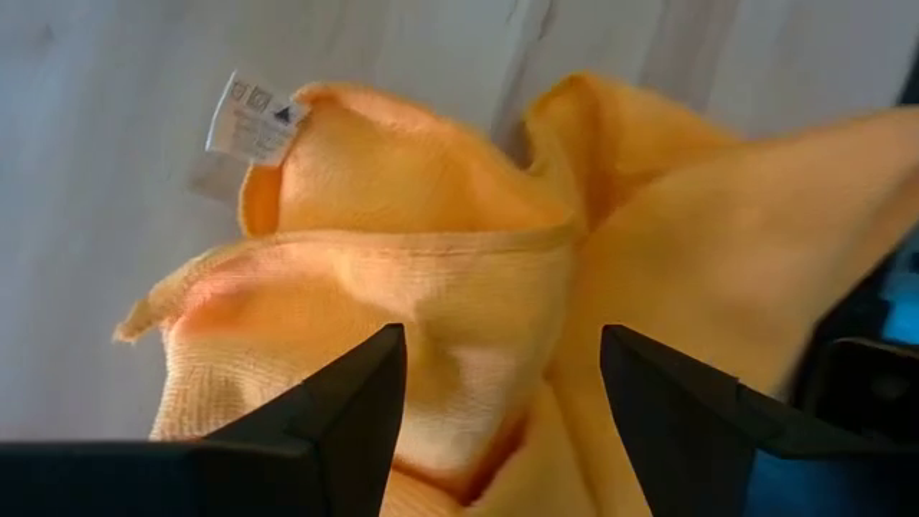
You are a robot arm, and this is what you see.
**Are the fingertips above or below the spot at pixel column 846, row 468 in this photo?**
Above.

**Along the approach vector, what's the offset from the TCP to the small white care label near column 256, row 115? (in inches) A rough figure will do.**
Around 1in.

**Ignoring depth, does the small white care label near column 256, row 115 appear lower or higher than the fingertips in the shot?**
Higher.

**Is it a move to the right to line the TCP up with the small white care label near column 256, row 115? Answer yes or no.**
No.

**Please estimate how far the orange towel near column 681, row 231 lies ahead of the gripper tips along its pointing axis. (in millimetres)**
Around 33mm.

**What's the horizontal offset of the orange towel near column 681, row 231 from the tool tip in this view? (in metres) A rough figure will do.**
0.05m to the right.

